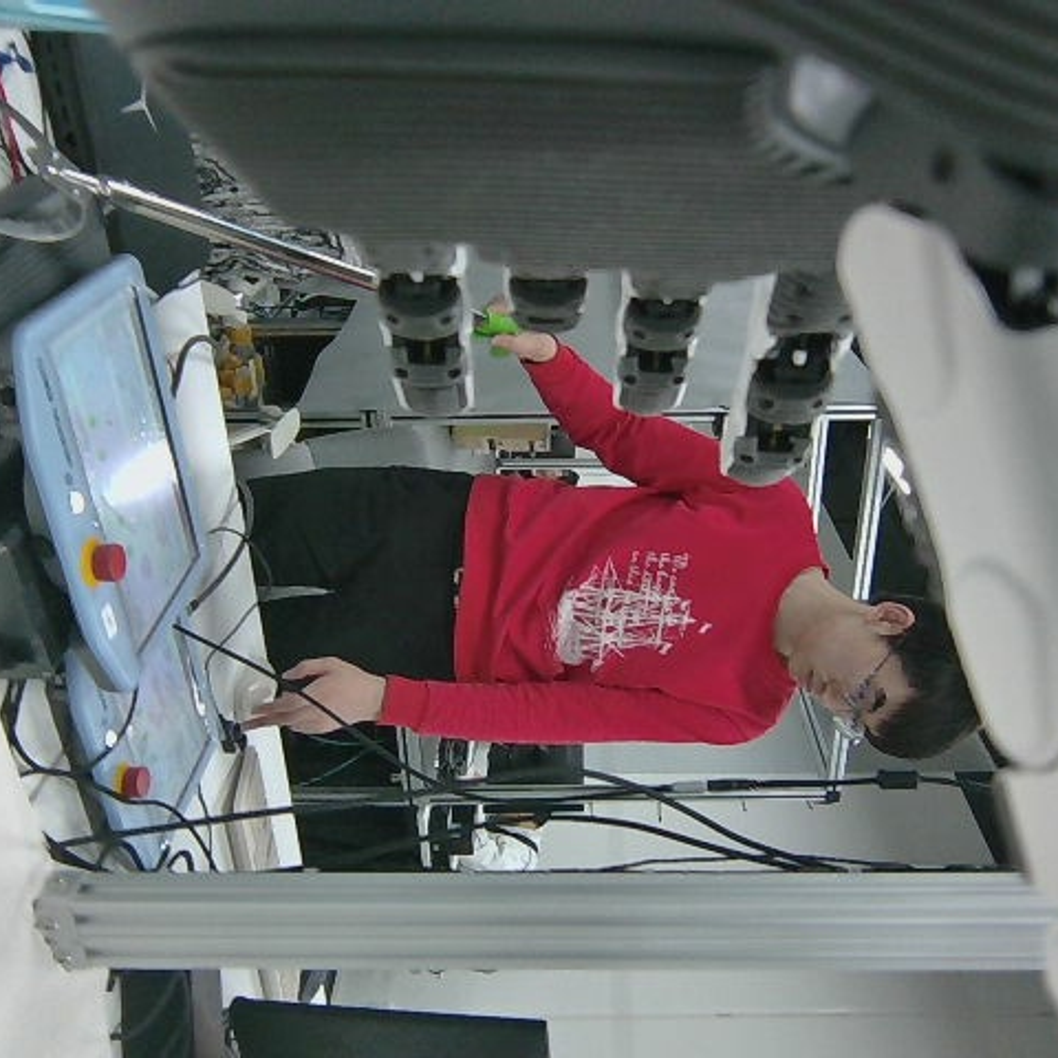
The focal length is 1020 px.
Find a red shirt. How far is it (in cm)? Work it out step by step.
Position in the image: (613, 616)
Endpoints: (466, 530), (786, 672)
Size in the image = √((786 - 466)² + (672 - 530)²) = 350 px
Real size ≈ 47.4 cm
Distance from the camera = focal length × real size / size in the image = 1020 × 47.4 / 350 = 138.1 cm
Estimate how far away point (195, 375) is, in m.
1.12
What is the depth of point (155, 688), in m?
0.94
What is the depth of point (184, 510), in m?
0.90
